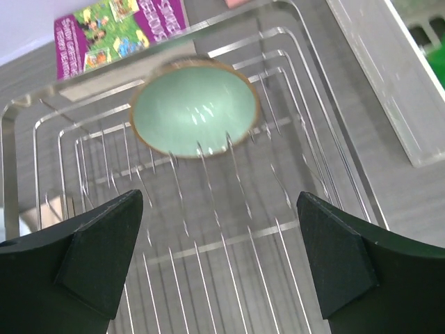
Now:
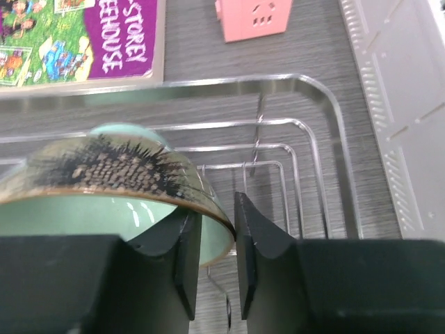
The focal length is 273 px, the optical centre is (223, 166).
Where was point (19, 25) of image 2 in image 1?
[96, 36]
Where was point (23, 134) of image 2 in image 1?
[115, 104]
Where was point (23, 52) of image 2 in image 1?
[104, 51]
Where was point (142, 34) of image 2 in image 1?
[175, 18]
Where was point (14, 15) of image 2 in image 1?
[92, 31]
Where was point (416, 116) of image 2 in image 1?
[360, 10]
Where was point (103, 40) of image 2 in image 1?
[151, 27]
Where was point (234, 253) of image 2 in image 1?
[268, 135]
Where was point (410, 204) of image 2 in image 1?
[373, 70]
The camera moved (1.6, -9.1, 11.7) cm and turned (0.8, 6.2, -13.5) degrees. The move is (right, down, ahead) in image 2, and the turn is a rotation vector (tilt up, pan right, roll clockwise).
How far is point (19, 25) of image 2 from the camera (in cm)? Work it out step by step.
Match in image 1: (96, 36)
Lens distortion: small
Without the rotation = (96, 36) rotated by (-0.8, -6.2, 13.5) degrees = (95, 3)
Disparity in x = 95 − 19 = 76 px
Pixels from centre = 95 − 223 = -128 px
Depth = (focal length × move right − pixels from centre × move ahead) ÷ disparity = (273 × 1.6 − (-128) × 11.7) ÷ 76 = (436.8 − (-1497.6)) ÷ 76 = 1934.4 ÷ 76 = 25.5 cm
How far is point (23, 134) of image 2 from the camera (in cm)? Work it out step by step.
Match in image 1: (115, 104)
Lens distortion: small
Without the rotation = (115, 104) rotated by (-0.8, -6.2, 13.5) degrees = (98, 77)
Disparity in x = 98 − 23 = 75 px
Pixels from centre = 98 − 223 = -125 px
Depth = (focal length × move right − pixels from centre × move ahead) ÷ disparity = (273 × 1.6 − (-125) × 11.7) ÷ 75 = (436.8 − (-1462.5)) ÷ 75 = 1899.3 ÷ 75 = 25.3 cm
